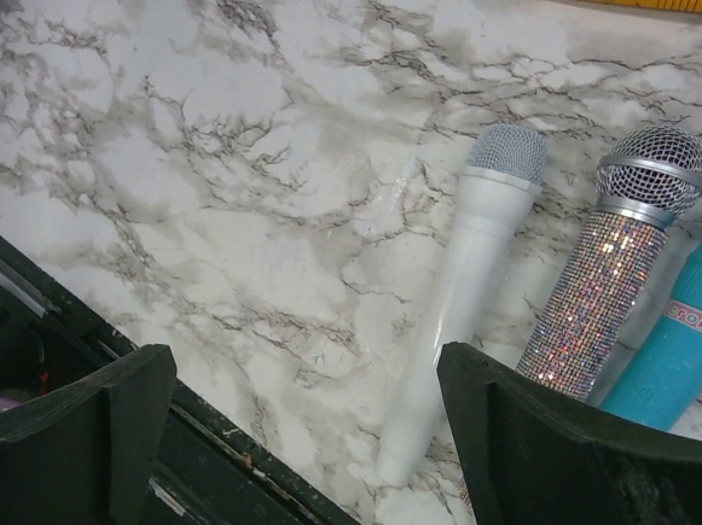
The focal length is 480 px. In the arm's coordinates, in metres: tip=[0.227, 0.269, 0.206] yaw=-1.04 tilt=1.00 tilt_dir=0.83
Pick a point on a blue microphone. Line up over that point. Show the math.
Blue microphone: at (666, 374)
Going straight down, the gripper lands at: (426, 336)
Gap right in the picture ~ 0.126 m
Gap up in the picture ~ -0.019 m
Picture right, in the arm's axes = (cos(yaw), sin(yaw)) = (cos(-1.04), sin(-1.04)) = (0.506, -0.862)
Picture up, in the arm's axes = (-sin(yaw), cos(yaw)) = (0.862, 0.506)
Move = gap right * picture right + gap up * picture up = 0.126 * (0.506, -0.862) + (-0.019) * (0.862, 0.506) = (0.047, -0.118) m
Target = tip + move = (0.227, 0.269) + (0.047, -0.118) = (0.274, 0.151) m
Length of the move = sqrt(0.047**2 + (-0.118)**2) = 0.127 m
Lined up to begin with (within 0.02 m)? 0.127 >= 0.02, so no
